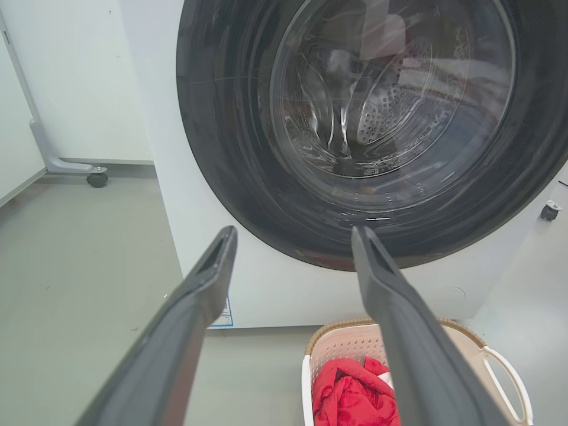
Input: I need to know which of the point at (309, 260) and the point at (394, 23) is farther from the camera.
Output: point at (309, 260)
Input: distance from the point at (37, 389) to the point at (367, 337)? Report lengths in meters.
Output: 0.60
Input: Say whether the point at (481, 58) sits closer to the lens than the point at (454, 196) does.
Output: Yep.
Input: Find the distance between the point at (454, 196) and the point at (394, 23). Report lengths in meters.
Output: 0.24
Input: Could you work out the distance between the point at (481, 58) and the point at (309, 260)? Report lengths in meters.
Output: 0.35
